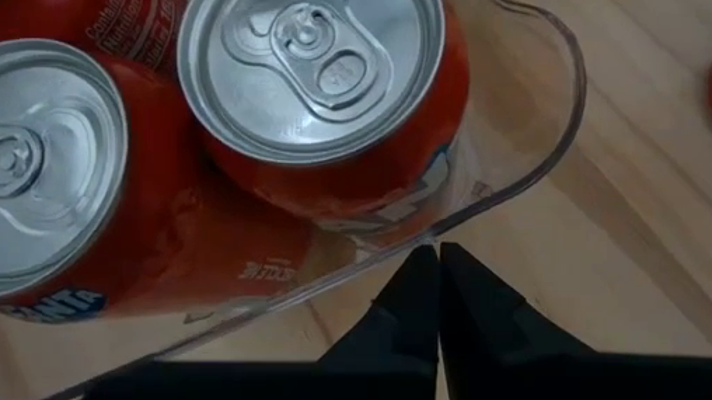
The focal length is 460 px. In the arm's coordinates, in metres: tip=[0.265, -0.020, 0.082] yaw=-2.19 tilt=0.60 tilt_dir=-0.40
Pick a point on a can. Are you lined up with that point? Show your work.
Can: at (324, 59)
Spot straight below the gripper: (438, 268)
Offset right in the image ≈ -0.019 m
Offset up in the image ≈ 0.038 m
Image right, in the arm's axes = (cos(yaw), sin(yaw)) = (cos(-2.19), sin(-2.19)) = (-0.580, -0.814)
Image up, in the arm's axes = (-sin(yaw), cos(yaw)) = (0.814, -0.580)
Move = offset right × image right + offset up × image up = -0.019 × (-0.580, -0.814) + 0.038 × (0.814, -0.580) = (0.042, -0.007) m
Goal = tip + move = (0.265, -0.020) + (0.042, -0.007) = (0.307, -0.027) m
Length of the move = √(0.042² + (-0.007)²) = 0.043 m
Lined up (within 0.02 m)? 0.043 ≥ 0.02, so no
